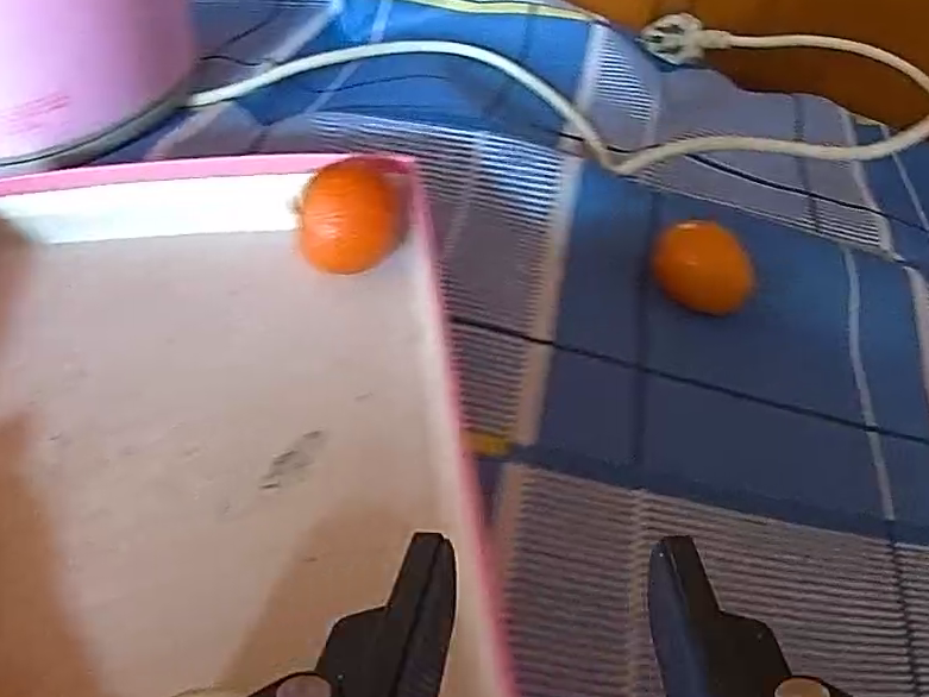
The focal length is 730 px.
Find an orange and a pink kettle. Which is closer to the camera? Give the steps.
Orange: pixel (703, 267), depth: about 26.8 cm
Pink kettle: pixel (42, 51), depth: about 22.3 cm
Depths: 22.3 < 26.8
Closer: pink kettle
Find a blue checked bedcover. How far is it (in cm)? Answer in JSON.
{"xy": [835, 433], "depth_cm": 25.4}
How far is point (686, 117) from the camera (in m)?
0.38
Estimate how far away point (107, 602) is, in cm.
15.5
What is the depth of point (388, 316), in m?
0.23
